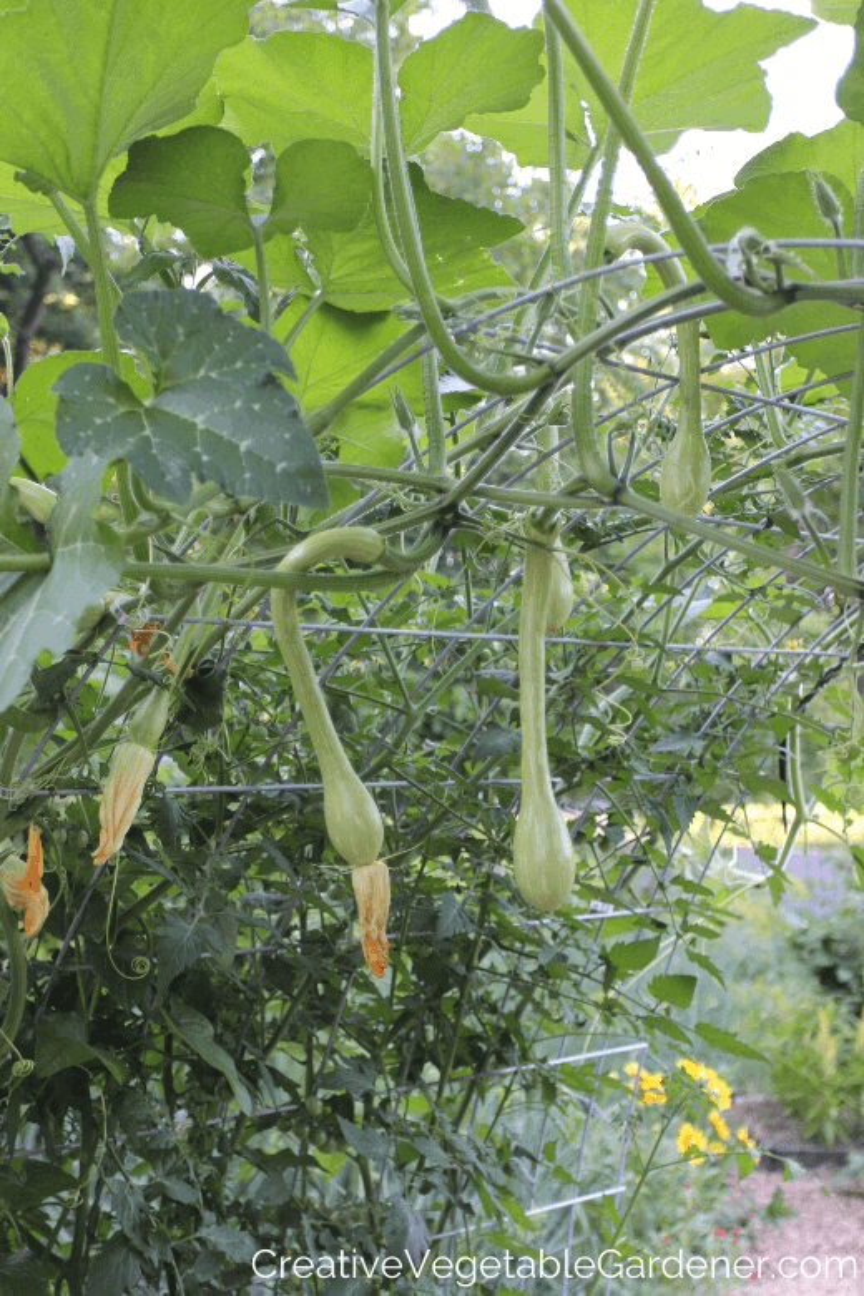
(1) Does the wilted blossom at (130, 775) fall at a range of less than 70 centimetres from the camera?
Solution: nope
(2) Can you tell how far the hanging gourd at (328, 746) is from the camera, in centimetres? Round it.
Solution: ~95 centimetres
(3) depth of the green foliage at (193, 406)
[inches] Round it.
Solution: ~31 inches
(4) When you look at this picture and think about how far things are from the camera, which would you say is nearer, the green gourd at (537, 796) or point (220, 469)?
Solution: point (220, 469)
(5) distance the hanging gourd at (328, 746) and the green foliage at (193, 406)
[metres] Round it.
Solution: ~0.27 metres
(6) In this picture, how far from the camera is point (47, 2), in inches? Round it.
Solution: ~34 inches
